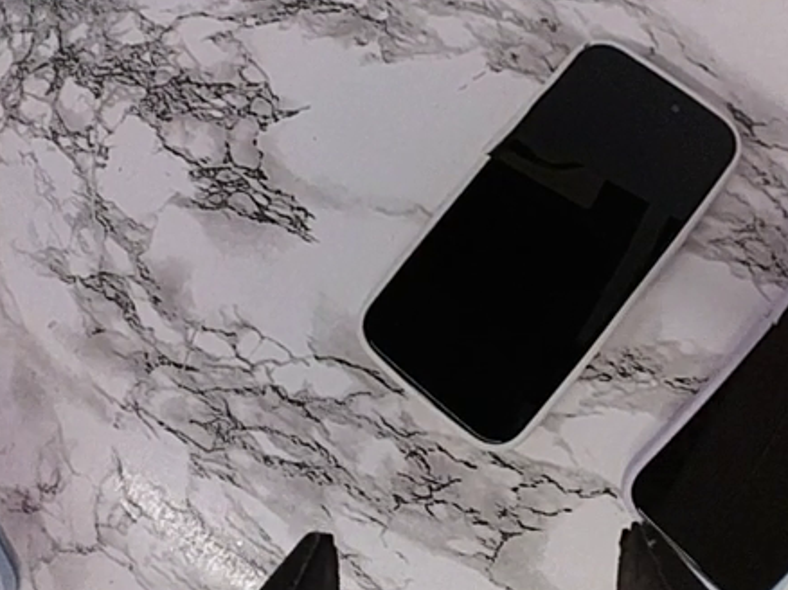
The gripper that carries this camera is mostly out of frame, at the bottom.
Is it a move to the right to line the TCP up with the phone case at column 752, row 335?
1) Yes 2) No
1
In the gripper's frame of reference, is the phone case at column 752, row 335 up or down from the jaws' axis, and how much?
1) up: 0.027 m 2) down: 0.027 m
2
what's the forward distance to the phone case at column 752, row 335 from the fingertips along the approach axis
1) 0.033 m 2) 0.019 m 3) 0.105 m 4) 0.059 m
3
